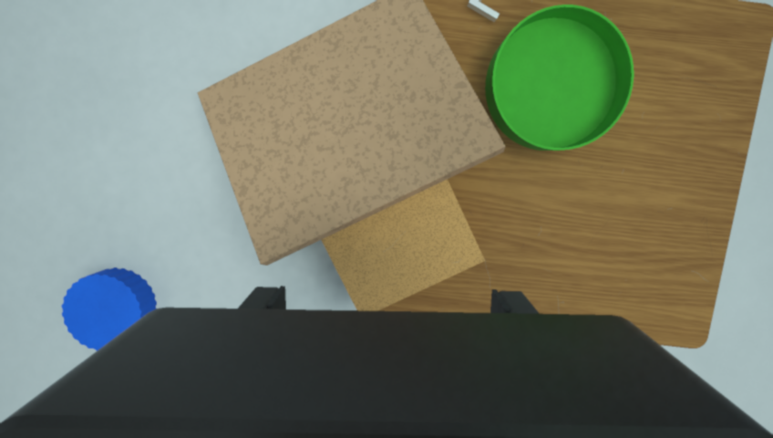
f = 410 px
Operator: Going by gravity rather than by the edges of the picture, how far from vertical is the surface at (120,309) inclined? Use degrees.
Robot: 90 deg
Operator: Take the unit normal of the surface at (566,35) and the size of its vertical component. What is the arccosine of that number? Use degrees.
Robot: 0 deg
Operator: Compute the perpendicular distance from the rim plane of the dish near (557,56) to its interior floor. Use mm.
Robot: 17 mm
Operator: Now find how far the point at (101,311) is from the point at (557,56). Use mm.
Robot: 351 mm
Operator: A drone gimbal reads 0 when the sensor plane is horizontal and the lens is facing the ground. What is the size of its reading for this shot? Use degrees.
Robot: 7 deg
